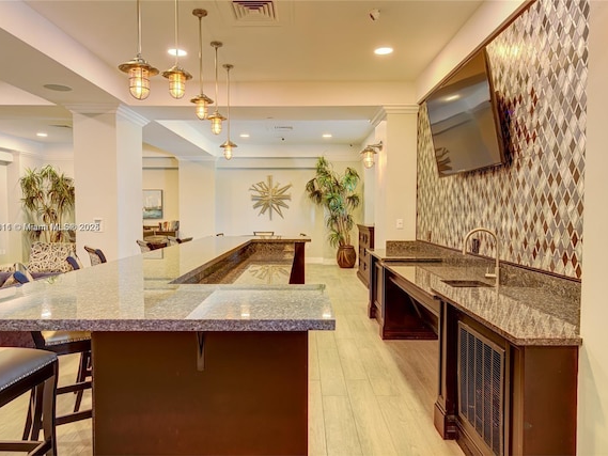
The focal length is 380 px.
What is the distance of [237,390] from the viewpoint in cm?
145

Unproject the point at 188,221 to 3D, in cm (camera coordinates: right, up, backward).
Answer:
(-272, 15, -899)

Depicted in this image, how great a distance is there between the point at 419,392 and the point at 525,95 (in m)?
2.11

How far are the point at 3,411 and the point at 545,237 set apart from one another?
350 centimetres

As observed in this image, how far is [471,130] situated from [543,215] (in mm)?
968

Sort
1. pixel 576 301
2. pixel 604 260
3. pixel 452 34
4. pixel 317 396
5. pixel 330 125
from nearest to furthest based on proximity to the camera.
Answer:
pixel 604 260
pixel 576 301
pixel 317 396
pixel 452 34
pixel 330 125

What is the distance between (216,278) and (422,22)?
264 centimetres

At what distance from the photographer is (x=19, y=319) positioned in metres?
1.20

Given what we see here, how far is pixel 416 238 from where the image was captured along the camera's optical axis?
4686 mm

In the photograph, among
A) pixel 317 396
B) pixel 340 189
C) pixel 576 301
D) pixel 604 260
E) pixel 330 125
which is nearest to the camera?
pixel 604 260

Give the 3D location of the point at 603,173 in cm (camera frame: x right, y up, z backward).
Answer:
(106, 19, -135)

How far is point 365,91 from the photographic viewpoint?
4546mm

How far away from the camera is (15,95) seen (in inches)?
185

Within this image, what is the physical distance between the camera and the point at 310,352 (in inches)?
139

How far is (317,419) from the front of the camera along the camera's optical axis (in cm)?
240

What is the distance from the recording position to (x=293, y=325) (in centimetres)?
120

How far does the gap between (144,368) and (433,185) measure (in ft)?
11.5

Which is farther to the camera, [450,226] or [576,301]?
[450,226]

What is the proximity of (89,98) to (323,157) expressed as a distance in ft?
18.4

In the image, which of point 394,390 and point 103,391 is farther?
point 394,390

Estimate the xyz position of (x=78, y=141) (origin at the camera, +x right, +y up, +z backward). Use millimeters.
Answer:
(-2686, 1030, -4547)

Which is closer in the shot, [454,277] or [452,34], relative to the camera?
[454,277]

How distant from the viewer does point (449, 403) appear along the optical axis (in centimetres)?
219
